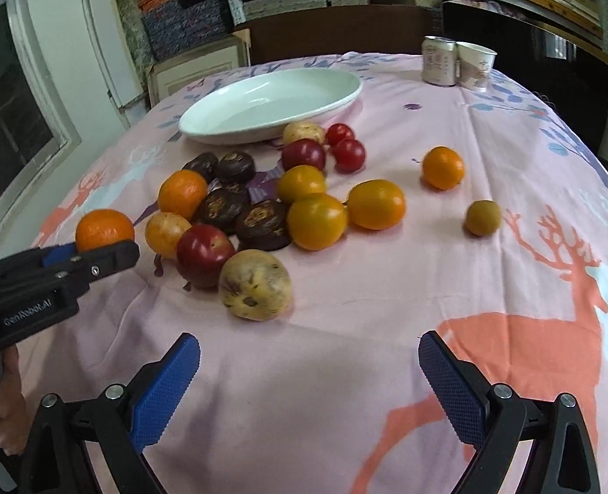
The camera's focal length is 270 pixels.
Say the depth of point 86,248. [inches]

Approx. 5.2 inches.

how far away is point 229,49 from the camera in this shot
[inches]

Approx. 39.4 inches.

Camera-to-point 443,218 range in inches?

Approx. 7.2 inches.

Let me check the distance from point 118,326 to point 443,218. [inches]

Approx. 10.3 inches.

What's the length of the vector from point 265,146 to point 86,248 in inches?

Approx. 8.4 inches.

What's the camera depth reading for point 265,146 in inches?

Approx. 11.2 inches.

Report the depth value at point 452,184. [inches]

Approx. 7.5 inches.

